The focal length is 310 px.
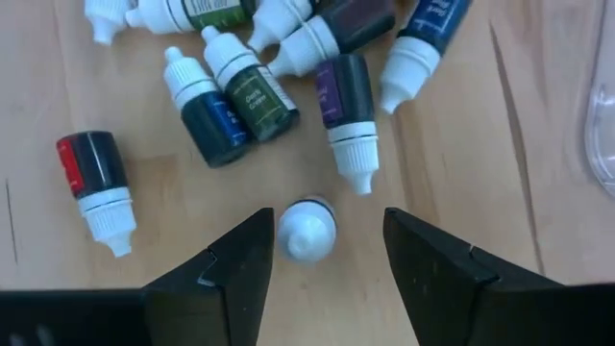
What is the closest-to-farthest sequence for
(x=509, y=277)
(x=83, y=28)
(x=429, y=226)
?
(x=509, y=277) < (x=429, y=226) < (x=83, y=28)

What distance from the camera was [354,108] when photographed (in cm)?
10.6

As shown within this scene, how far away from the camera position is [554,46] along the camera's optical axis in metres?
0.117

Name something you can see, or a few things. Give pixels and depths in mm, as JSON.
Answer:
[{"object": "purple-labelled bottle", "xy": [348, 114], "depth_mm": 106}]

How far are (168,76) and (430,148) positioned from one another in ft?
0.336

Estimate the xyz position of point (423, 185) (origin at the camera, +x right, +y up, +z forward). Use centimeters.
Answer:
(4.5, -0.5, 12.1)

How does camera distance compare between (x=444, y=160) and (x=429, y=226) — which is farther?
(x=444, y=160)

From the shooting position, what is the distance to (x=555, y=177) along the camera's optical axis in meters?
0.117

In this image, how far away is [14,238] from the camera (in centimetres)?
13.4

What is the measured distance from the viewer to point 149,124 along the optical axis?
0.129 meters

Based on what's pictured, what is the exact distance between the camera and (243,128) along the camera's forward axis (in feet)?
0.369

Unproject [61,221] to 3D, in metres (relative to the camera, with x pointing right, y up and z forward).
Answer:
(-0.105, -0.021, 0.132)

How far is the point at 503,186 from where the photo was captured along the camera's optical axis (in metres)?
0.118

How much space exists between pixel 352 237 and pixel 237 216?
0.046 m

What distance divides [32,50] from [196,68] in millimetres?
82

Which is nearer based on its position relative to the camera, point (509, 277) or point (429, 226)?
point (509, 277)

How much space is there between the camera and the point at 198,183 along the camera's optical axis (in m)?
0.127

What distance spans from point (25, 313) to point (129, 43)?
127mm
